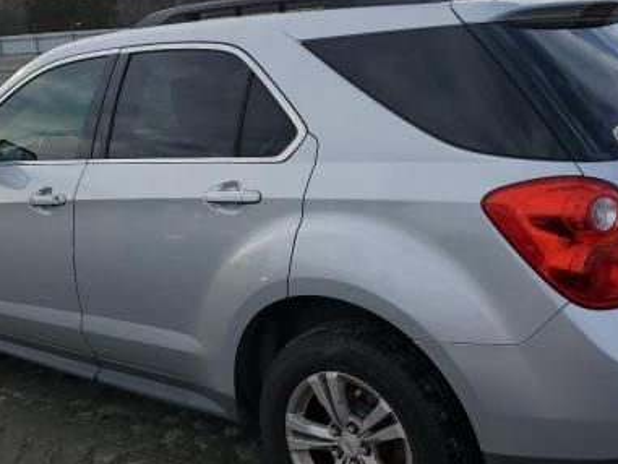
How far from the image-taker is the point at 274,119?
10.1 ft

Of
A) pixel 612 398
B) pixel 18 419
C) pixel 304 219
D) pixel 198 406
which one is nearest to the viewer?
pixel 612 398

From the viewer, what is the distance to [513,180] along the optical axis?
250cm

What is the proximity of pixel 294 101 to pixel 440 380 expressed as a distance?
107 centimetres

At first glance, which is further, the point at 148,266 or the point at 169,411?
the point at 169,411

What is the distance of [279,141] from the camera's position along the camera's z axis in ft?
9.99

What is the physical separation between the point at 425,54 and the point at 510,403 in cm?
113

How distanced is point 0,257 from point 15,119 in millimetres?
677

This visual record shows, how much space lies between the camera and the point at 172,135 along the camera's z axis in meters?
3.41

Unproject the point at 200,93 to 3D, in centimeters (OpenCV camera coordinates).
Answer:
(-42, -54, 337)

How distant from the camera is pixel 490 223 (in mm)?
2489

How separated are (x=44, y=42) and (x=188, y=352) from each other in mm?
45292

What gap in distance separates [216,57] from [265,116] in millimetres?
386

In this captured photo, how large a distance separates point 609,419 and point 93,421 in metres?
2.57

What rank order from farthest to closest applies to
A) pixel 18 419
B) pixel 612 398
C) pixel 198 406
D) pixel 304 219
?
pixel 18 419 > pixel 198 406 > pixel 304 219 > pixel 612 398

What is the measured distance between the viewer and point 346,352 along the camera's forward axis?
2766 millimetres

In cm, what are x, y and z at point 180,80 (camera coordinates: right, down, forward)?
(-51, -60, 345)

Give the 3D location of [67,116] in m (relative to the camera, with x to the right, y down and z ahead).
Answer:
(-1.08, -0.52, 3.88)

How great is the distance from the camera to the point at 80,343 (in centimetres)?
376

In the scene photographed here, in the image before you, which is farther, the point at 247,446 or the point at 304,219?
the point at 247,446

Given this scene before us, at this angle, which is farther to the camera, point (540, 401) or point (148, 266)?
point (148, 266)

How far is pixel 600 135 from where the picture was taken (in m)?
2.59

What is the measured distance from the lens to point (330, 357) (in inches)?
111
